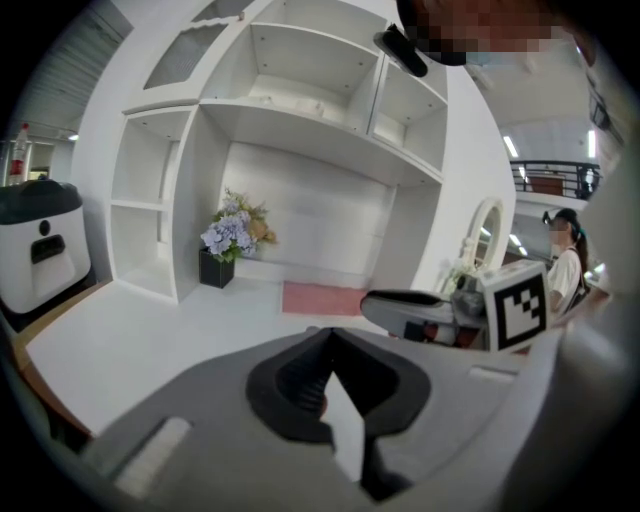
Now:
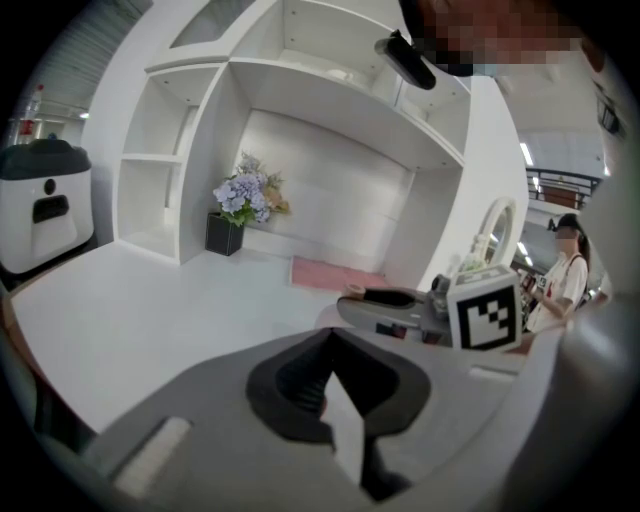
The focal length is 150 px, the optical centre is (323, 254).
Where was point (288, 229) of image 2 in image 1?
[277, 256]
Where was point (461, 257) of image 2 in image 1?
[450, 262]
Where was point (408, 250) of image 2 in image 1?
[393, 267]
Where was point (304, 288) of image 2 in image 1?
[294, 315]
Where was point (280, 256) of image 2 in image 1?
[271, 282]
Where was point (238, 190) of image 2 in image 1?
[223, 233]
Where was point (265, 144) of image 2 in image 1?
[247, 176]
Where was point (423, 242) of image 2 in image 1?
[406, 259]
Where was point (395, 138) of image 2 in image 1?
[372, 161]
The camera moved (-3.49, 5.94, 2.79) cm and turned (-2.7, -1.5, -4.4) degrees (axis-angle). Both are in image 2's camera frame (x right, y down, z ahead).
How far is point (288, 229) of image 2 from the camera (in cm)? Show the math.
Same point in image 1: (277, 256)
Lens distortion: small
With the camera's turn undone = (277, 256) rotated by (2.7, 1.5, 4.4) degrees = (281, 246)
Disparity in y = 246 - 229 = 17 px
Pixels from centre = 246 - 254 = -8 px
Depth = (focal length * move down - pixels from centre * move ahead) / disparity = (150 * 5.94 - (-8) * 2.79) / 17 = (891 - (-22.32)) / 17 = 913.32 / 17 = 53.7 cm
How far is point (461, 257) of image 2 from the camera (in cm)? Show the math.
Same point in image 1: (450, 262)
Lens distortion: too large to triangulate
Depth ~ 77.0 cm
